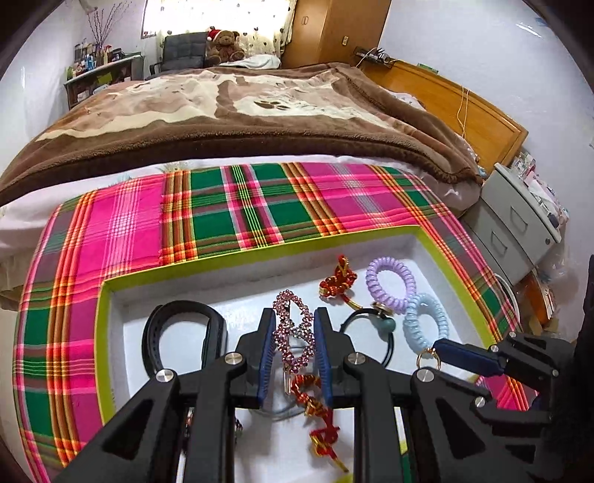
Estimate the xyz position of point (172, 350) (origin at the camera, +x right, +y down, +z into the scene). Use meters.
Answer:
(-0.079, 0.062, 0.126)

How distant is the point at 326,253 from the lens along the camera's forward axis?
0.584 feet

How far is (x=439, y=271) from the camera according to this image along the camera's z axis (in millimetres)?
190

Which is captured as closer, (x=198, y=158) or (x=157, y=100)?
(x=198, y=158)

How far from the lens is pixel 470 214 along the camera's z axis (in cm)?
73.6

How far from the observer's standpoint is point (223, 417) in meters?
0.05

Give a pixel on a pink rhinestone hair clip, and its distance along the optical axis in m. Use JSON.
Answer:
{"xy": [293, 331], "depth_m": 0.129}

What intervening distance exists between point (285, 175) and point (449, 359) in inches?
9.94

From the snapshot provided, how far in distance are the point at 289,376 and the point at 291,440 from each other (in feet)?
0.14

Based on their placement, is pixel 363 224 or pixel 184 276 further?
pixel 363 224

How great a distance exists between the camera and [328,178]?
0.28 m

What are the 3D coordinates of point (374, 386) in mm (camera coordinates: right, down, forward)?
(27, 43, 63)

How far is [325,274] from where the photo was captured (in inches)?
7.25

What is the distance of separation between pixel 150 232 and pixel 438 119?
1074 mm

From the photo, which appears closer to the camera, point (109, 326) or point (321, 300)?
point (109, 326)

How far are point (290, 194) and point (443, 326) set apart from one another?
20.7 cm

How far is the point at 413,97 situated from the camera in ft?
3.49

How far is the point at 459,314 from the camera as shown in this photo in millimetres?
170

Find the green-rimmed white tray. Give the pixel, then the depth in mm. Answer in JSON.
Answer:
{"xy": [260, 255], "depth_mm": 155}
